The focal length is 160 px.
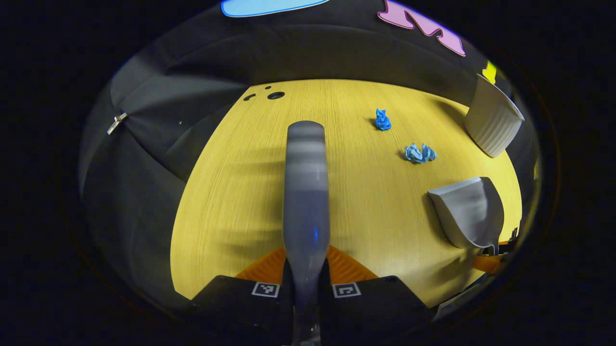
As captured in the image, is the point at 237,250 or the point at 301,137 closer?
the point at 301,137

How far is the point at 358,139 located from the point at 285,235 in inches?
9.21

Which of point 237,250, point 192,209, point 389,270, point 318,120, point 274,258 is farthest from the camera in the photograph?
point 318,120

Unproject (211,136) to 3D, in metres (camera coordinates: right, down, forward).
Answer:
(-0.234, -0.112, 0.312)

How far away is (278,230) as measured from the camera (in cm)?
19.1

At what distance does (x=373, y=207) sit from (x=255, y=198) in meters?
0.171

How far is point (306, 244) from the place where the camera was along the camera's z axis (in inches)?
3.86

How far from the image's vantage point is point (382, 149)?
0.822 feet

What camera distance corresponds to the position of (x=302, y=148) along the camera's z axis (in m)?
0.123

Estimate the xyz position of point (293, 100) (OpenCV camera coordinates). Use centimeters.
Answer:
(-3.7, -22.7, 36.1)

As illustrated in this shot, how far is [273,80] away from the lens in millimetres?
423

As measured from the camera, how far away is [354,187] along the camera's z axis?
216mm

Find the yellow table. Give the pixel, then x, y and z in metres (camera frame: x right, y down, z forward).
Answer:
(231, 202), at (-0.120, 0.046, 0.218)

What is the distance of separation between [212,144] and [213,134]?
0.045 meters

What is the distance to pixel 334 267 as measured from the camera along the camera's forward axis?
9.3 centimetres

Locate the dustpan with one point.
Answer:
[469,212]

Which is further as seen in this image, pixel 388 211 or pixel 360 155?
pixel 360 155

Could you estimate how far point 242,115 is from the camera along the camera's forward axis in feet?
1.135

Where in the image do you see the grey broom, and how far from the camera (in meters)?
(306,192), 0.111 meters

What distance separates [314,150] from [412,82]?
0.594 meters
